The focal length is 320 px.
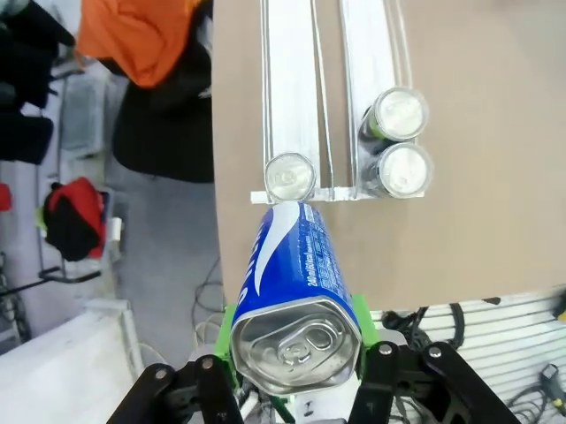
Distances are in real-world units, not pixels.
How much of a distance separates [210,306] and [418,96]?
1363 millimetres

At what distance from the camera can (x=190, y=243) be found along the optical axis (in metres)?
1.43

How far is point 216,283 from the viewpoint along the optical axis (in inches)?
56.41

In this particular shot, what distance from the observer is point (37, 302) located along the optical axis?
1.59 metres

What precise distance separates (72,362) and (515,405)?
1.63 meters

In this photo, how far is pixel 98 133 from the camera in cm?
126.3

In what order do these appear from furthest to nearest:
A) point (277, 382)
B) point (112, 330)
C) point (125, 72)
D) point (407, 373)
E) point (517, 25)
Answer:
point (112, 330) → point (125, 72) → point (517, 25) → point (277, 382) → point (407, 373)

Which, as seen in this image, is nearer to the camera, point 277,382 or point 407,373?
point 407,373

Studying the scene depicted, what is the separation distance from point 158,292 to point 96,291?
411 mm

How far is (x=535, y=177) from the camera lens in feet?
1.37

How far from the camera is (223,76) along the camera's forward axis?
443 mm

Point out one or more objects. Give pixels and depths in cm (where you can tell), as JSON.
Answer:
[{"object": "blue can", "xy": [296, 266]}, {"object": "dispenser", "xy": [292, 88], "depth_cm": 43.3}]

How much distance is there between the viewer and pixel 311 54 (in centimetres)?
42.4

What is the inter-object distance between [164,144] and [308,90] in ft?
2.27

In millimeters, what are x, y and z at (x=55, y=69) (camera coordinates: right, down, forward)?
(-1267, -864, 1241)

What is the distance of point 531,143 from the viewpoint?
410 millimetres

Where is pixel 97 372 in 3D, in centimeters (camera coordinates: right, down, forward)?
(-92.6, 69.3, 124.4)

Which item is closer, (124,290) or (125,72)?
(125,72)
